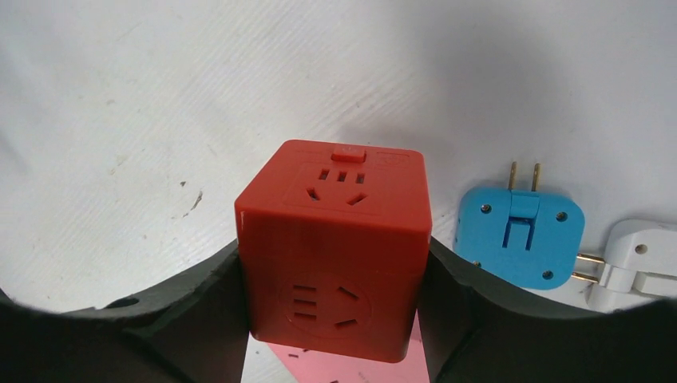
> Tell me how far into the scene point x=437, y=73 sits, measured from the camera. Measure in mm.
~197 millimeters
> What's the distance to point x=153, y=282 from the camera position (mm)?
~283 millimeters
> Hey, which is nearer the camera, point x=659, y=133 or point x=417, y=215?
point x=417, y=215
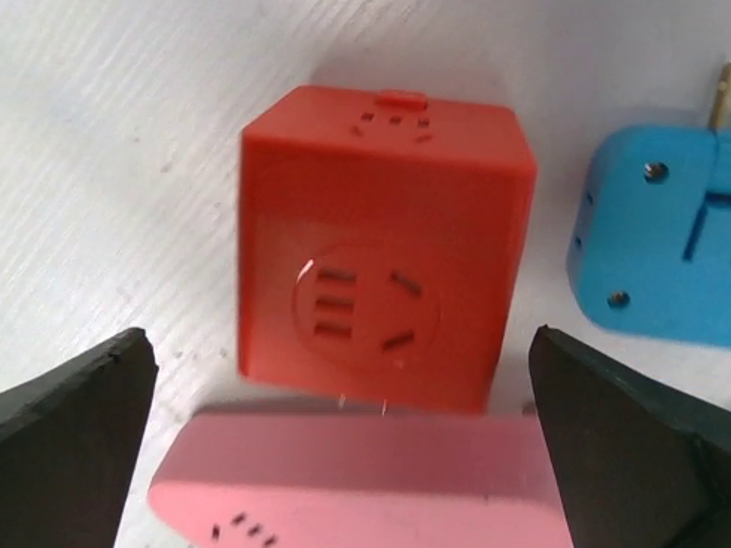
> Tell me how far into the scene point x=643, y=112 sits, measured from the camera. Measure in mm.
~167 millimeters
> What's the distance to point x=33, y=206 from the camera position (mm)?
~202 millimeters
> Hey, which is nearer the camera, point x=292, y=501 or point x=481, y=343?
point x=481, y=343
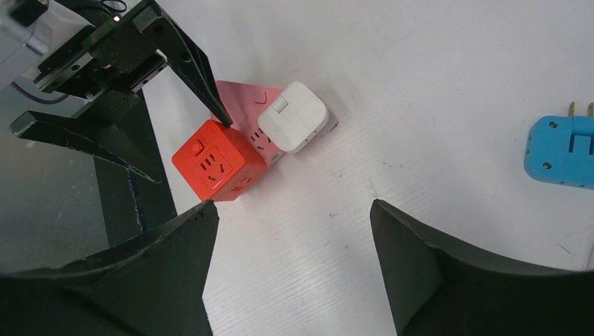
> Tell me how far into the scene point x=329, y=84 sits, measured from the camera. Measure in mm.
~352 millimeters
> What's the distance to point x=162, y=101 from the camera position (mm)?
~453 millimeters
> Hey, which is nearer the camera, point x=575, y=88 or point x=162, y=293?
point x=162, y=293
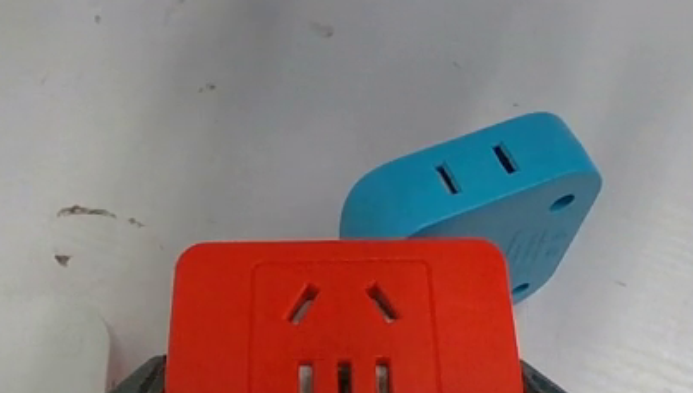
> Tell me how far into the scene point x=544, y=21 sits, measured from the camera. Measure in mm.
~253 millimeters
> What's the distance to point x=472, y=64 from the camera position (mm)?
~245 millimeters
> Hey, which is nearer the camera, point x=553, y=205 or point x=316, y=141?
point x=553, y=205
